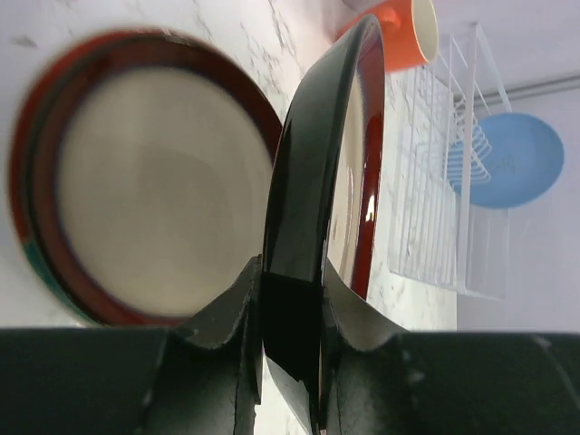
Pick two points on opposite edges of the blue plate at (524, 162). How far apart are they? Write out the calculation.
True span ≈ 18.1 cm
Edges: (513, 207), (524, 114)
Span in pixels = √((524 - 513)² + (207 - 114)²) = 94 px
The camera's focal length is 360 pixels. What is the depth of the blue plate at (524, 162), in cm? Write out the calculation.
Depth = focal length × true span / span in pixels = 360 × 18.1 / 94 = 69.3 cm
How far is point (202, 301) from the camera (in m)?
0.26
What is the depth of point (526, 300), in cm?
78.7
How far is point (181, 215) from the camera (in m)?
0.25
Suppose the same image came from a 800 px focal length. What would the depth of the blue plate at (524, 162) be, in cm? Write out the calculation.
Depth = focal length × true span / span in pixels = 800 × 18.1 / 94 = 154.0 cm
